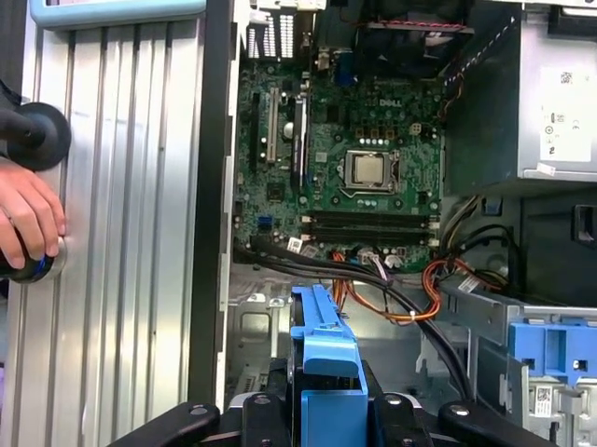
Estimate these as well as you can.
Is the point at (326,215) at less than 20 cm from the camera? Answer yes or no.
no
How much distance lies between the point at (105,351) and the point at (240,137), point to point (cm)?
approx. 30.7 cm
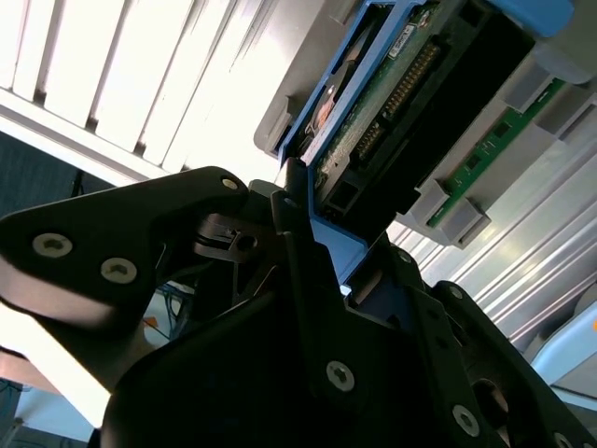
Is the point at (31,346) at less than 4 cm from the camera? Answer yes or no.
no
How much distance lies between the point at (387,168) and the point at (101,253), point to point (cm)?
approx. 8.5 cm
